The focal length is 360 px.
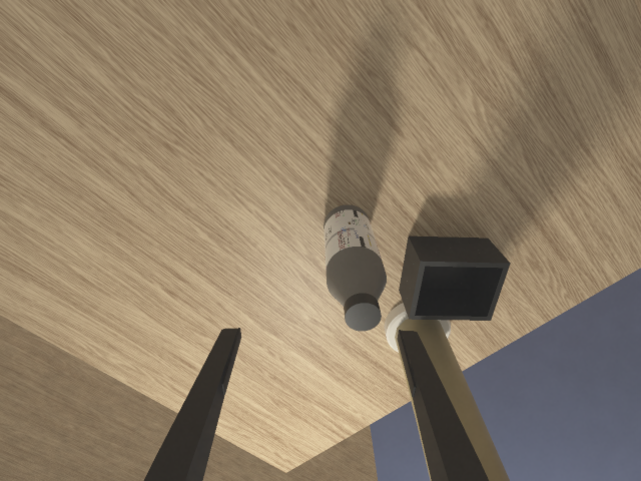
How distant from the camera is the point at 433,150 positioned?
39.9cm

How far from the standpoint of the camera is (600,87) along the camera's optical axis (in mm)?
370

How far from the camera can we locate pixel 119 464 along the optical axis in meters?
1.94

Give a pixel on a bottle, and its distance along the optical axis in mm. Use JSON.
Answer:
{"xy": [354, 266], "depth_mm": 320}

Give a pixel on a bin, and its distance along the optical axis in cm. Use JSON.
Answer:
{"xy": [452, 283], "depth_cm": 48.2}

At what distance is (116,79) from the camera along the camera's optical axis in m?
0.36

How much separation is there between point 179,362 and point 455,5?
0.57m

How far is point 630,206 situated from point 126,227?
1.998 feet

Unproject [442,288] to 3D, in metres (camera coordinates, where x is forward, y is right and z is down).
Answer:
(0.485, 0.163, 0.064)

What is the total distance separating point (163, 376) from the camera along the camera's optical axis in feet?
1.85

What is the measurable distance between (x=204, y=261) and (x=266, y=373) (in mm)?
216

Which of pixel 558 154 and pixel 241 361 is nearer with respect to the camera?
pixel 558 154

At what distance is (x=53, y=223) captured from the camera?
0.43 m

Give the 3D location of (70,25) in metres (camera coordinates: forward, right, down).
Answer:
(0.336, -0.233, -0.200)

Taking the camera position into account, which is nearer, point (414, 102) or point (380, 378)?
point (414, 102)

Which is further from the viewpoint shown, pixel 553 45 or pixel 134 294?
pixel 134 294

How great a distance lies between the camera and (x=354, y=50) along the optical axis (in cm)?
35.0

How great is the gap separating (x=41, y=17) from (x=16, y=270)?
12.09 inches

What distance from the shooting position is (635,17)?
34.1 cm
